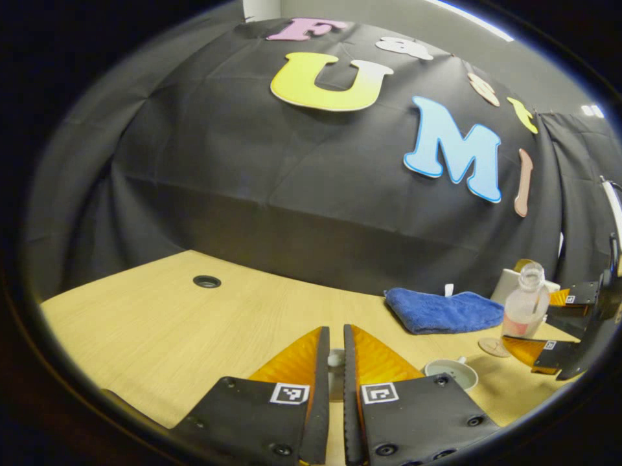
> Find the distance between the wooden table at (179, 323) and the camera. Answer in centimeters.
20.4
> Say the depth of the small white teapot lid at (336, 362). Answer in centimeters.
9.0
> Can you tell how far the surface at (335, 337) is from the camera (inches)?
10.7
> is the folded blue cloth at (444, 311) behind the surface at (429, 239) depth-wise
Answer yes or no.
no
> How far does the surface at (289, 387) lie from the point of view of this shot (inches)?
2.4
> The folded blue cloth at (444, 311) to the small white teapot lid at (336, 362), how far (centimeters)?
42.2
